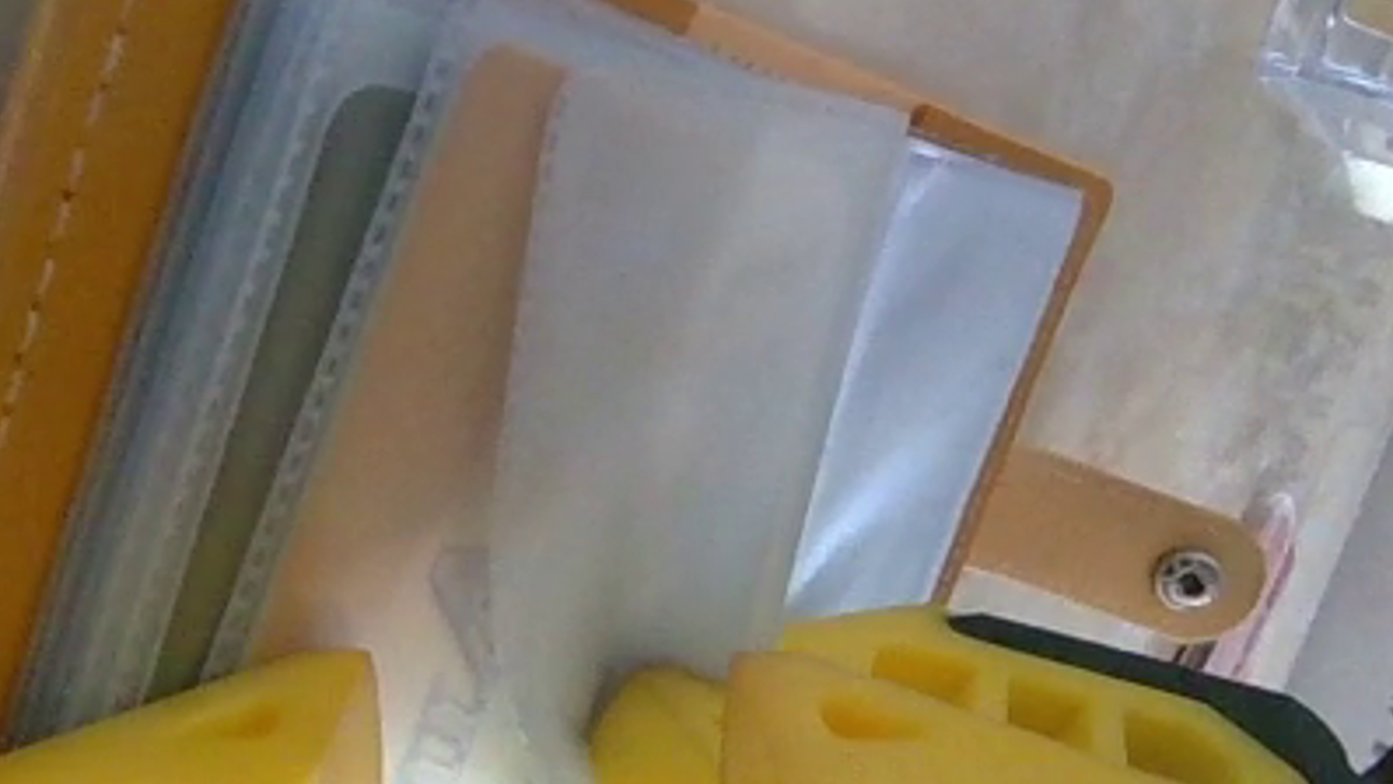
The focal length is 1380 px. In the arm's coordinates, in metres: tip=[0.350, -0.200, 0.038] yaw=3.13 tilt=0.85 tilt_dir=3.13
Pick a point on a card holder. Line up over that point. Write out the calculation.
Card holder: at (110, 243)
Spot straight below the gripper: (437, 642)
Error right in the picture ≈ -0.018 m
Error up in the picture ≈ 0.038 m
Picture right, in the arm's axes = (cos(yaw), sin(yaw)) = (cos(3.13), sin(3.13)) = (-1.000, 0.012)
Picture up, in the arm's axes = (-sin(yaw), cos(yaw)) = (-0.012, -1.000)
Move = error right × picture right + error up × picture up = -0.018 × (-1.000, 0.012) + 0.038 × (-0.012, -1.000) = (0.018, -0.038) m
New position = tip + move = (0.350, -0.200) + (0.018, -0.038) = (0.368, -0.238) m
Length of the move = √(0.018² + (-0.038)²) = 0.042 m
Lined up before the move (within 0.02 m)? 0.042 ≥ 0.02, so no
